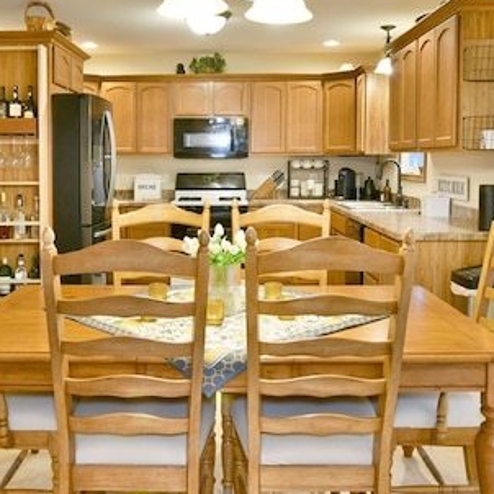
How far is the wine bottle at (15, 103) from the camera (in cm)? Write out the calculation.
Edge pixels: (15, 85), (15, 118)
True size ≈ 22.1 cm
Size in the image = 118 - 85 = 33 px
Focal length ≈ 610 px
Depth = focal length * true size / size in the image = 610 * 22.1 / 33 = 408.5 cm
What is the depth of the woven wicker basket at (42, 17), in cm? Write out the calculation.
Edge pixels: (23, 20), (56, 20)
True size ≈ 22.0 cm
Size in the image = 56 - 23 = 33 px
Depth = focal length * true size / size in the image = 610 * 22.0 / 33 = 406.7 cm
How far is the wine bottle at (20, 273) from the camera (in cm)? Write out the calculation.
Edge pixels: (18, 252), (18, 288)
True size ≈ 23.8 cm
Size in the image = 288 - 252 = 36 px
Depth = focal length * true size / size in the image = 610 * 23.8 / 36 = 403.3 cm
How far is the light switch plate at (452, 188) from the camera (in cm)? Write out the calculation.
Edge pixels: (436, 188), (469, 188)
True size ≈ 22.4 cm
Size in the image = 469 - 436 = 33 px
Depth = focal length * true size / size in the image = 610 * 22.4 / 33 = 414.1 cm
